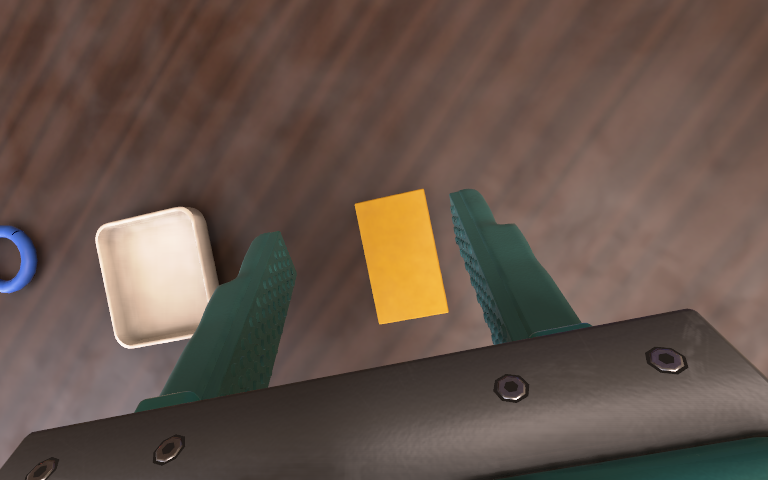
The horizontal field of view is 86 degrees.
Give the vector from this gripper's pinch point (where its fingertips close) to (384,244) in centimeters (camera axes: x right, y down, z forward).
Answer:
(0.6, 0.4, 8.0)

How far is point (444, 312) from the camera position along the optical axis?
9.01 inches

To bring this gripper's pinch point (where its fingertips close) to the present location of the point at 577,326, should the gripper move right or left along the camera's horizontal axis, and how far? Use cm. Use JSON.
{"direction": "right", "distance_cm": 4.2}

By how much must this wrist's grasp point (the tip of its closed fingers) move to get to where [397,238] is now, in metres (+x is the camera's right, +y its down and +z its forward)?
(0.013, 0.001, 0.079)

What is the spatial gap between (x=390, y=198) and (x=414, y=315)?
0.218ft

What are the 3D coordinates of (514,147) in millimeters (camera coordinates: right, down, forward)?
(70, -49, 223)

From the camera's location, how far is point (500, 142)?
0.22 meters

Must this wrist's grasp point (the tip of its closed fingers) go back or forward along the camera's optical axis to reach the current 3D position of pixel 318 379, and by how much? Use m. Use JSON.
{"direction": "back", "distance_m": 0.086}

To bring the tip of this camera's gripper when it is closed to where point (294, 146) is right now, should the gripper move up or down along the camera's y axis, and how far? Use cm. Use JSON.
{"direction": "up", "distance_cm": 5.2}

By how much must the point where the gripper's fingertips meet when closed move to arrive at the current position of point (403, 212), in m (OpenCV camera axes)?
(0.016, -0.013, 0.078)

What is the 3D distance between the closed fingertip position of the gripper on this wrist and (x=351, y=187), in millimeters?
89

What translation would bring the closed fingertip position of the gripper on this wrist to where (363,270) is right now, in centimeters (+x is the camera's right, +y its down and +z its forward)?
(-0.6, 1.9, 8.4)

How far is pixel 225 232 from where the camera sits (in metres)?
0.25

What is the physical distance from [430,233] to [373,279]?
0.04m

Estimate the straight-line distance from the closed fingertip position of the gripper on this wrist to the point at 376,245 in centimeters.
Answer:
8.1

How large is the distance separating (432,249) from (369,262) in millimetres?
36

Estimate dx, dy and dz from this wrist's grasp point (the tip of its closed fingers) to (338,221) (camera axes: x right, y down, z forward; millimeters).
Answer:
(-21, -9, 85)

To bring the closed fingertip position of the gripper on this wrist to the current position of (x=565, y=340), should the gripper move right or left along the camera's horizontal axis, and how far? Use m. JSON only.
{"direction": "right", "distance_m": 0.032}

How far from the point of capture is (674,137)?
0.693 ft

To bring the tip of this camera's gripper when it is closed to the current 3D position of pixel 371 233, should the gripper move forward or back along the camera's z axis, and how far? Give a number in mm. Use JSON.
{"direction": "forward", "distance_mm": 81}
